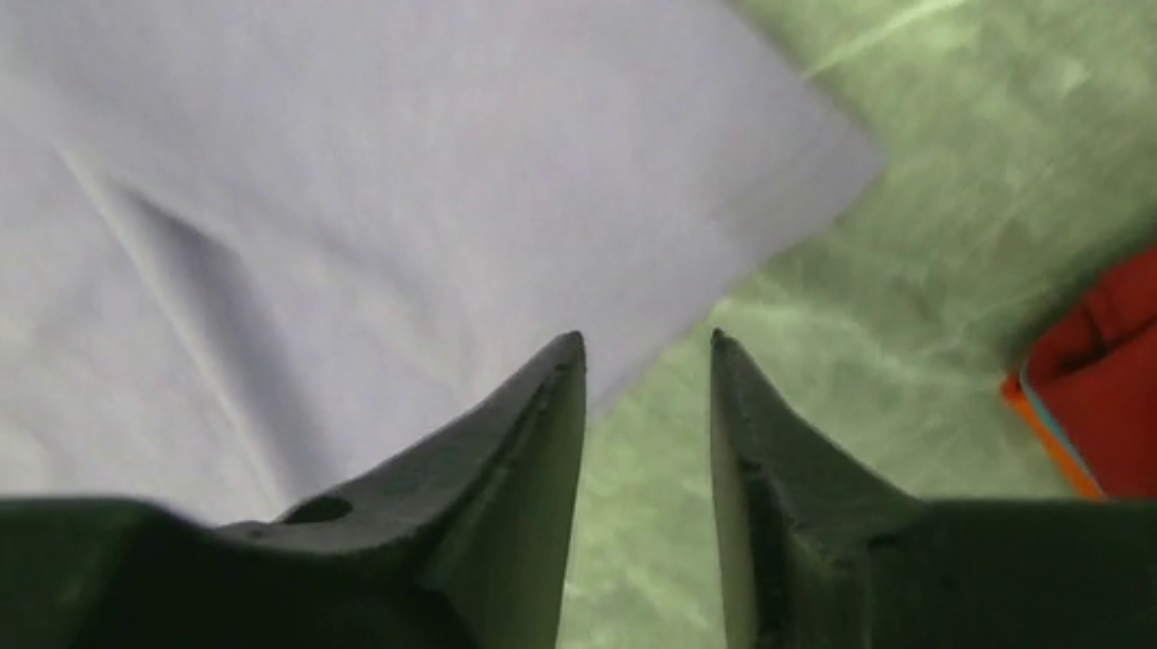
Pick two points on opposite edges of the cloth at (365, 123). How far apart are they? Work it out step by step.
Actual size ~ 20.2 cm
Opposite edges: (5, 123), (850, 123)
Size in pixels = 850 - 5 = 845 px
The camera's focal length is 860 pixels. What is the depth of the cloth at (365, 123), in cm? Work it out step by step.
Distance from the camera = focal length * actual size / size in pixels = 860 * 20.2 / 845 = 20.6 cm
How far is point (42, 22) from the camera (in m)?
0.19
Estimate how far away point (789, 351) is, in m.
0.25
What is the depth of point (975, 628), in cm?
3.1
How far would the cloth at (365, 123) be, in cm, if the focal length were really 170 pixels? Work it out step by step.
Distance from the camera = focal length * actual size / size in pixels = 170 * 20.2 / 845 = 4.1 cm
